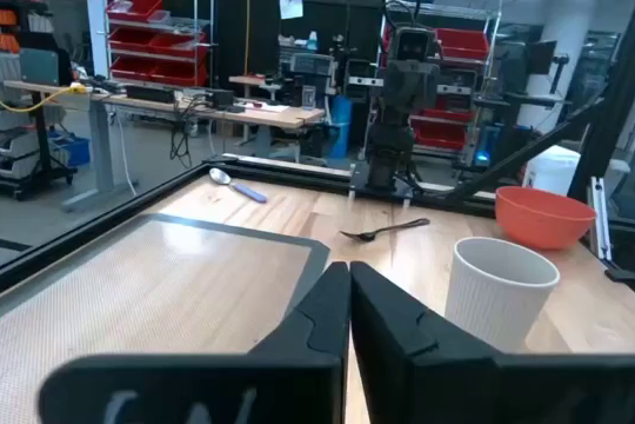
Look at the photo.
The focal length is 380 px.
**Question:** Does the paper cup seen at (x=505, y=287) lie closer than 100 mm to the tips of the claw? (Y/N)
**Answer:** N

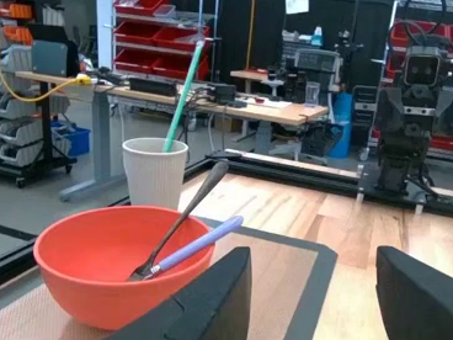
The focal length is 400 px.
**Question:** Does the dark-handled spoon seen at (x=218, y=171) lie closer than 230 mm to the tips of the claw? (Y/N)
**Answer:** N

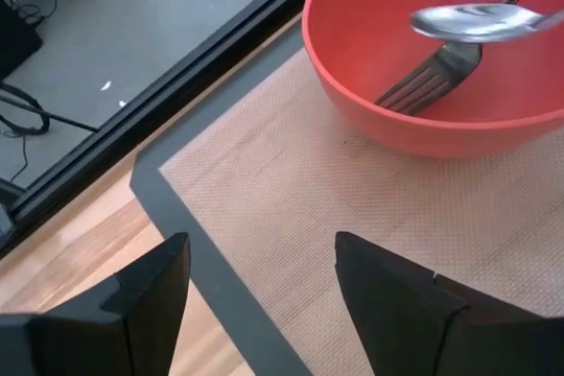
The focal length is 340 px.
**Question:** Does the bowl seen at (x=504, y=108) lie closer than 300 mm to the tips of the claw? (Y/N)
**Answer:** Y

